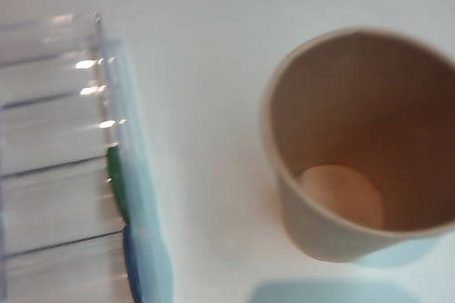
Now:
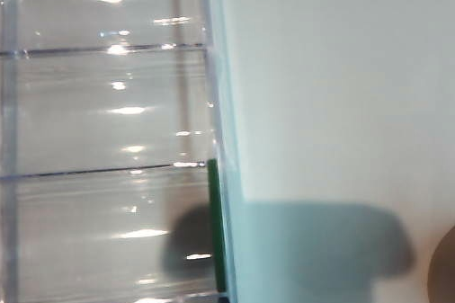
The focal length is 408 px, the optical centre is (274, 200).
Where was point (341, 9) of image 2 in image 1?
[209, 54]
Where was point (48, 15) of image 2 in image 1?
[17, 83]
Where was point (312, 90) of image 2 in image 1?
[193, 105]
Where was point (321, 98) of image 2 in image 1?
[200, 109]
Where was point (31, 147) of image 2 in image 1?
[9, 162]
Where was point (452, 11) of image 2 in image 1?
[285, 44]
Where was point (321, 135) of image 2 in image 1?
[201, 131]
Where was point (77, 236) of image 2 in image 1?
[41, 212]
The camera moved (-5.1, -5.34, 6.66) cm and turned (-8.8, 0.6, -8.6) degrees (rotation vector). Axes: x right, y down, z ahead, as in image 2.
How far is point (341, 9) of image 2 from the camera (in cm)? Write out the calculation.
Match in image 1: (209, 54)
Lens distortion: small
Corrected for the turn = (209, 54) rotated by (8.8, -0.6, 8.6) degrees = (229, -31)
Parallax in x = 229 - 341 = -112 px
Pixels from centre = 229 - 274 = -45 px
Depth = (focal length * move right - pixels from centre * move ahead) / parallax = (408 * (-5.1) - (-45) * 6.66) / (-112) = (-2080.8 - (-299.7)) / (-112) = -1781.1 / (-112) = 15.9 cm
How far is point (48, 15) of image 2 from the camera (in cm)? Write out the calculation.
Match in image 1: (17, 83)
Lens distortion: small
Corrected for the turn = (17, 83) rotated by (8.8, -0.6, 8.6) degrees = (20, -31)
Parallax in y = -31 - 15 = -46 px
Pixels from centre = -31 - 200 = -231 px
Depth = (focal length * move down - pixels from centre * move ahead) / parallax = (408 * (-5.34) - (-231) * 6.66) / (-46) = (-2178.72 - (-1538.46)) / (-46) = -640.26 / (-46) = 13.9 cm
